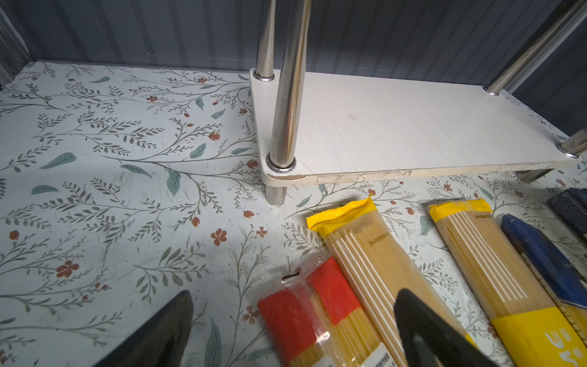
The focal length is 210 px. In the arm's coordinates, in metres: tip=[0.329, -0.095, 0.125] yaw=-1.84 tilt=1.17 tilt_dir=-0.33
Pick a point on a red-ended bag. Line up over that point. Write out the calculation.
Red-ended bag: at (295, 311)
Going straight down, the gripper lands at: (275, 331)
Gap right in the picture ≈ 0.015 m
Gap up in the picture ≈ 0.011 m
Picture right, in the arm's axes = (cos(yaw), sin(yaw)) = (cos(-1.84), sin(-1.84)) = (-0.266, -0.964)
Picture up, in the arm's axes = (-sin(yaw), cos(yaw)) = (0.964, -0.266)
Move = gap right × picture right + gap up × picture up = 0.015 × (-0.266, -0.964) + 0.011 × (0.964, -0.266) = (0.007, -0.017) m
Goal = tip + move = (0.329, -0.095) + (0.007, -0.017) = (0.336, -0.112) m
Distance to move = √(0.007² + (-0.017)²) = 0.018 m
Lined up before moving (within 0.02 m)? 0.018 < 0.02, so yes
